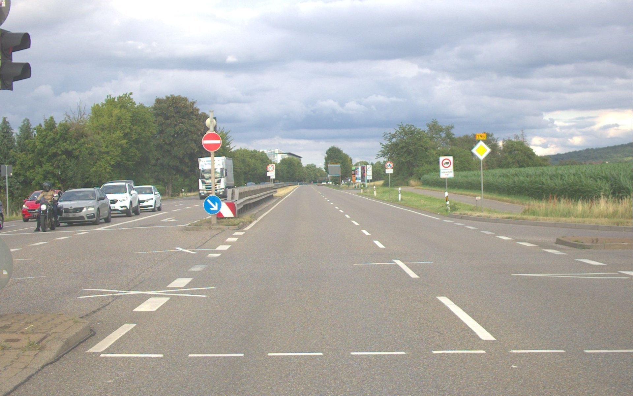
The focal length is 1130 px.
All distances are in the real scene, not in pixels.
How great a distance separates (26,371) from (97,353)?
1.10 meters

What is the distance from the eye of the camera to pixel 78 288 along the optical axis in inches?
641

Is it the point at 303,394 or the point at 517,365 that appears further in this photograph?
the point at 517,365

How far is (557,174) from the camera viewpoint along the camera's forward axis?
7079 cm

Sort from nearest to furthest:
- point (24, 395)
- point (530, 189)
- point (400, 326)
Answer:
point (24, 395)
point (400, 326)
point (530, 189)

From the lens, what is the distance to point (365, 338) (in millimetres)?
10963

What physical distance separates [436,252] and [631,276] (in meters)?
6.50

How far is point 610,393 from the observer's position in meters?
8.11

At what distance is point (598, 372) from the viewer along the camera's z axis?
900cm

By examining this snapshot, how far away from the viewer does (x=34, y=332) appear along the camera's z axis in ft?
34.2

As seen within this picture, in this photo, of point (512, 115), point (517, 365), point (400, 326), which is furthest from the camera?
point (512, 115)

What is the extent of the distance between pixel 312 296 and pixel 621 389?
23.7ft

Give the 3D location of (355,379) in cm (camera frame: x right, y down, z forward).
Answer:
(32, 143, 875)

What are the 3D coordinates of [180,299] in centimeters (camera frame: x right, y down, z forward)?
(-174, 135, 1463)

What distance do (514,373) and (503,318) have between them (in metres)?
3.49

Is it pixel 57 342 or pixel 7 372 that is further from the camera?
pixel 57 342

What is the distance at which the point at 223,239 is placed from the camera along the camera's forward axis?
93.0ft

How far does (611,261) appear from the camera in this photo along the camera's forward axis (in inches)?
847

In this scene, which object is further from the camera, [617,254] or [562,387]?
[617,254]

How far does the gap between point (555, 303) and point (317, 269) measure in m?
6.00

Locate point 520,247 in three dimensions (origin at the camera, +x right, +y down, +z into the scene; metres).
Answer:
(4.79, 1.22, 26.23)

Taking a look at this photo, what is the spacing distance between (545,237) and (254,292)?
55.4 feet

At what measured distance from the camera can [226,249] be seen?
2496 centimetres
